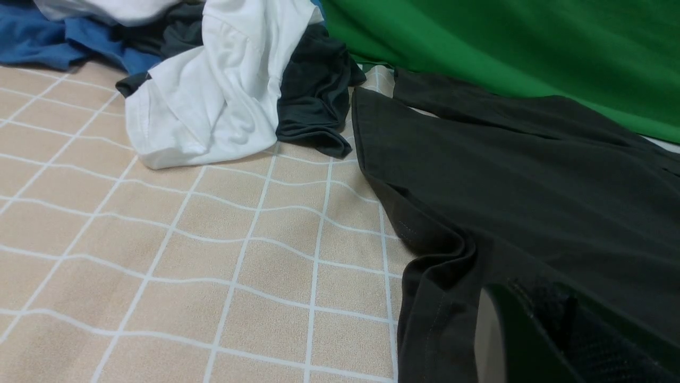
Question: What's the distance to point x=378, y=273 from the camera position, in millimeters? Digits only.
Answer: 338

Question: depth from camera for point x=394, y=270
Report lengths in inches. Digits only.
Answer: 14

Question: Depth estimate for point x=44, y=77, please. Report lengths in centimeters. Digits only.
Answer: 46

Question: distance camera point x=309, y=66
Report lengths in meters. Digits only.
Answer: 0.50

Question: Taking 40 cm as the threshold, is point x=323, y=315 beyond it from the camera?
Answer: nope

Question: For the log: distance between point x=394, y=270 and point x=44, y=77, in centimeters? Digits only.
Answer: 38

